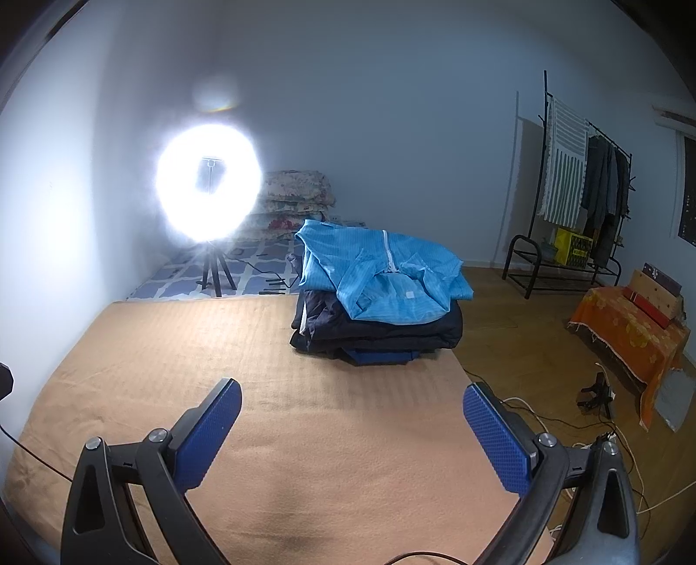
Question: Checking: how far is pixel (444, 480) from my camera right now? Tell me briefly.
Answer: Pixel (444, 480) is at a depth of 31.8 centimetres.

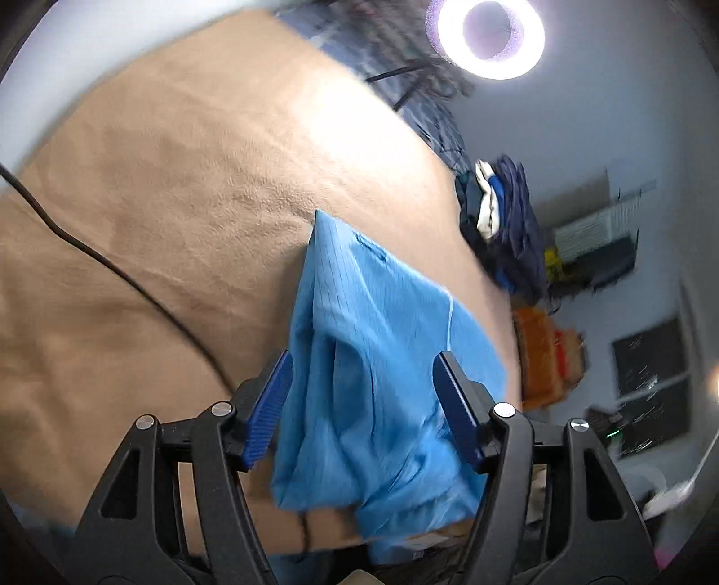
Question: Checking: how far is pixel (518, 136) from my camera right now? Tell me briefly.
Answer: Pixel (518, 136) is at a depth of 152.1 centimetres.

